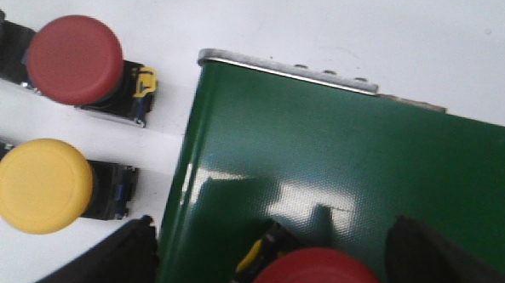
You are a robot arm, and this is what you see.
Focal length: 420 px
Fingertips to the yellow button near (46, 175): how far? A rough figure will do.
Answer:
4 inches
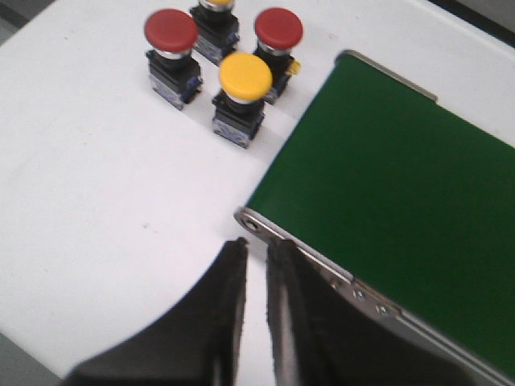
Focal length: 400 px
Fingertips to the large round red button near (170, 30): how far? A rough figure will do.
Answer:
9 inches
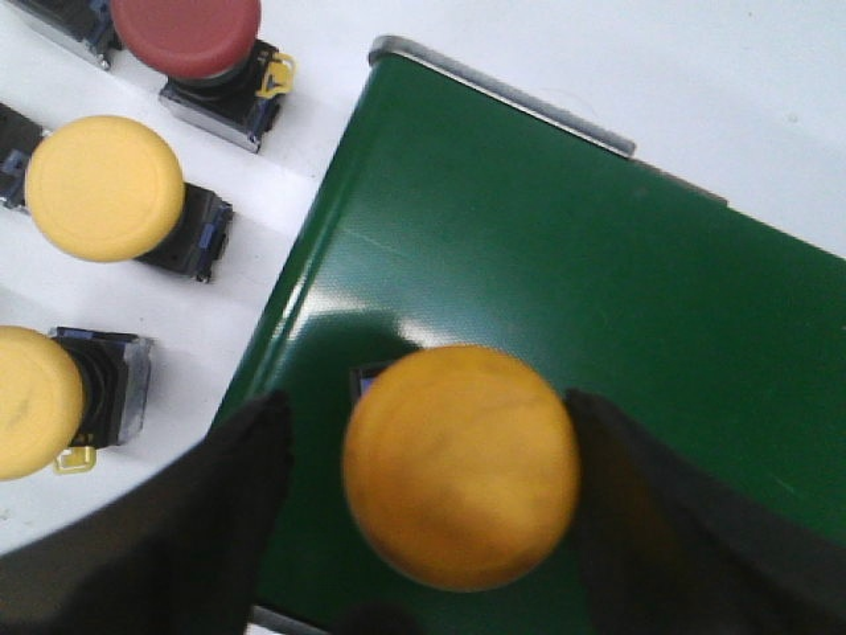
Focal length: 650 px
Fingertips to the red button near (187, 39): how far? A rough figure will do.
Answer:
5 inches
